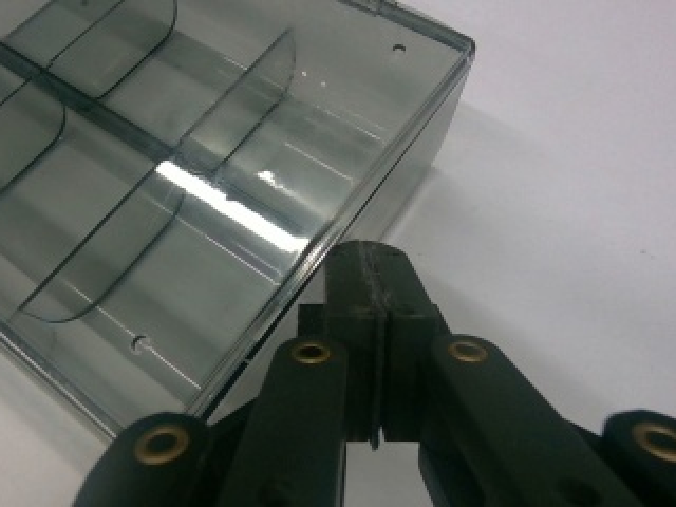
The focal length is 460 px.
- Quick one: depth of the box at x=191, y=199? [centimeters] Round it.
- around 16 cm
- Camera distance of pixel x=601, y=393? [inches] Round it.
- around 5 in
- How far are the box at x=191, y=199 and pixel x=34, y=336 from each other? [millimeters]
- around 66 mm
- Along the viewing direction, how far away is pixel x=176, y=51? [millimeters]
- around 187 mm
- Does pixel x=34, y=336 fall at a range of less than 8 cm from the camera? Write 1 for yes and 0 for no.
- 0
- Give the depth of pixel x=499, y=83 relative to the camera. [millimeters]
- around 178 mm
